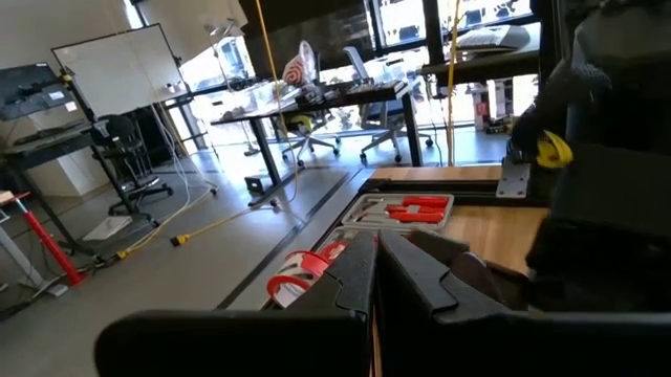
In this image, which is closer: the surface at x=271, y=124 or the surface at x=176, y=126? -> The surface at x=271, y=124 is closer to the camera.
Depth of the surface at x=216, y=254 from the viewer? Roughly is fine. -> That's 2.6 m.
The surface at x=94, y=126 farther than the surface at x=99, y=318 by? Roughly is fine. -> 0.9 m more distance.
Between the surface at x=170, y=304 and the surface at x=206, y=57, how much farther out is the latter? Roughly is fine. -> Roughly 2.4 m.
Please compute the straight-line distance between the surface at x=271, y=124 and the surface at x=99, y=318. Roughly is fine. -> That's roughly 2.5 m.
